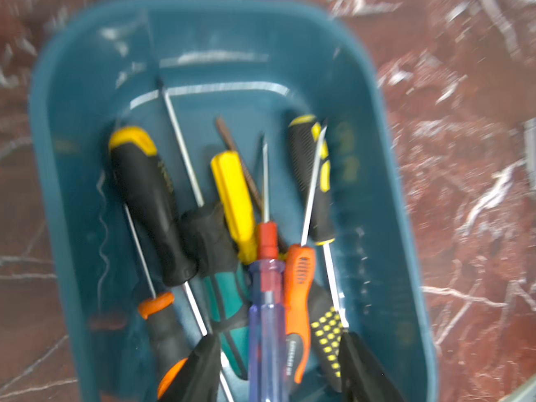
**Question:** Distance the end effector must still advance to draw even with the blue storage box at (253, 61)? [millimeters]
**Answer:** 131

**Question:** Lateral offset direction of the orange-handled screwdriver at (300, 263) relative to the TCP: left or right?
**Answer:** right

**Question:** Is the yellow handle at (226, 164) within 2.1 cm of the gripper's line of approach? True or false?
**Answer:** False

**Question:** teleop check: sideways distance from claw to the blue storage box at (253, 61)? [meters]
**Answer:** left: 0.016

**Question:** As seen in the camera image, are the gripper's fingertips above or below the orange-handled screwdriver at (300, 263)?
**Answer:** Below

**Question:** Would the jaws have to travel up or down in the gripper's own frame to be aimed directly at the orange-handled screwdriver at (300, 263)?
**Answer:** down

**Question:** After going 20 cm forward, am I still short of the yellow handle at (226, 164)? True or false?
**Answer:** False

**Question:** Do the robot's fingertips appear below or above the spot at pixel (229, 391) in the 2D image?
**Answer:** Above

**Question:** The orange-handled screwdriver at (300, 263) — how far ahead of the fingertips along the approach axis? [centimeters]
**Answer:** 6.6

